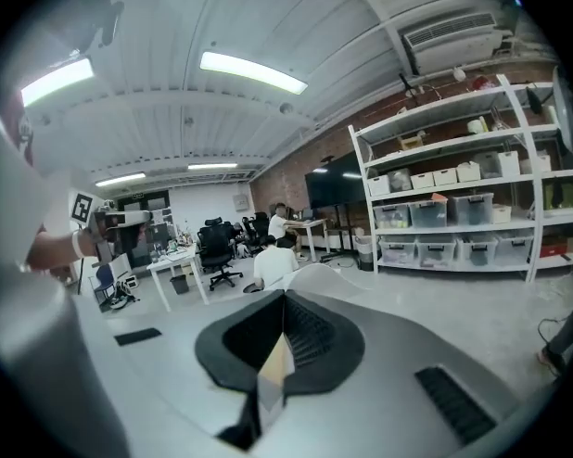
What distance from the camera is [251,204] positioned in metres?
5.631

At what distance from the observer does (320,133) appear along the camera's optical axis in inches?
97.97

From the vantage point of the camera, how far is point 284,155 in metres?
3.373

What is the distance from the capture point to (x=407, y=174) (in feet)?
3.814

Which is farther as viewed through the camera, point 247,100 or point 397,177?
point 247,100

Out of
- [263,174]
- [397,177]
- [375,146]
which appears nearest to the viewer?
[397,177]

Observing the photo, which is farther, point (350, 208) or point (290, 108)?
point (350, 208)

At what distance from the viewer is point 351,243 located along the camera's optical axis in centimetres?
228.2

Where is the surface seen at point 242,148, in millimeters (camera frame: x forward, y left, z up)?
(2995, 1066, 1927)

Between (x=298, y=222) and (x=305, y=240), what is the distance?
3.711 feet

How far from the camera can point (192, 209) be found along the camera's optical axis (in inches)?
174.52

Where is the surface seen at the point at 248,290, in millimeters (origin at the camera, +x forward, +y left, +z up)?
(1908, 542, -896)

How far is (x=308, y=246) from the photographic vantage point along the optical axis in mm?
3582

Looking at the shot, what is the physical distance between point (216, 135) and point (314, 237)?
3129mm

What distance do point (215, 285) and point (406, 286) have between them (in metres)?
2.887

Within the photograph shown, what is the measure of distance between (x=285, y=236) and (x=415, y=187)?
7.270ft

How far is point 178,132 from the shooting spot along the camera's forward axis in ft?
5.990

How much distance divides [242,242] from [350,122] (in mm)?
4038

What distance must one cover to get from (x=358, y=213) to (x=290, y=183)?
6.398ft

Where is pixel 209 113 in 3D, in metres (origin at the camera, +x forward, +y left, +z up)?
(1.670, 1.253, 1.845)

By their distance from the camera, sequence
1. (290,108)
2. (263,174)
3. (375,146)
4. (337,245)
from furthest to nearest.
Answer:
(263,174) → (337,245) → (375,146) → (290,108)

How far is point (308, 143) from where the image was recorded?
2.806 meters
